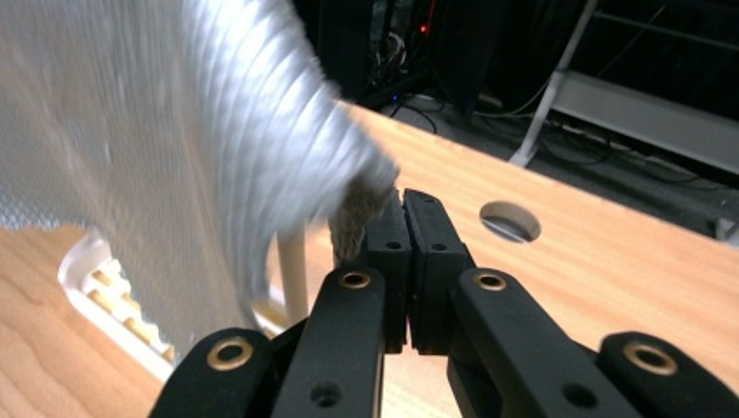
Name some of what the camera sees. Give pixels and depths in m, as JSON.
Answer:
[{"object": "white slatted tray", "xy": [105, 302], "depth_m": 0.207}]

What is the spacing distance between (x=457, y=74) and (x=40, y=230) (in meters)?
1.574

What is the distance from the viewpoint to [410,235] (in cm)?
8.8

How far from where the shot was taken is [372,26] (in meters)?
1.553

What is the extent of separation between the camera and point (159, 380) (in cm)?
19.1

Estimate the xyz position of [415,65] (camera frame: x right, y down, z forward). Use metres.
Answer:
(0.226, -0.693, 1.826)

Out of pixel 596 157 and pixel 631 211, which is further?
pixel 596 157

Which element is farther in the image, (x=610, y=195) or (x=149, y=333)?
(x=610, y=195)

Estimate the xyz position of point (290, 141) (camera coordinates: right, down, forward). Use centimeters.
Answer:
(-1.4, -1.2, 6.9)

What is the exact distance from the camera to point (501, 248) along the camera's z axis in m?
0.285

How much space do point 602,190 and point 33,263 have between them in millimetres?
1643

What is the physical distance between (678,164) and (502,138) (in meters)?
0.715

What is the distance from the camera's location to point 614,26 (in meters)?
1.375

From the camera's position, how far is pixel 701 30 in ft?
4.153

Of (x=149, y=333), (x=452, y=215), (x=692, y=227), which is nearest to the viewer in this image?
(x=149, y=333)

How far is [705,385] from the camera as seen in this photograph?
4.9cm

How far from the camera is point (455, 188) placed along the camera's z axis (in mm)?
335

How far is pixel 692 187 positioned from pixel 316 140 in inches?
77.01
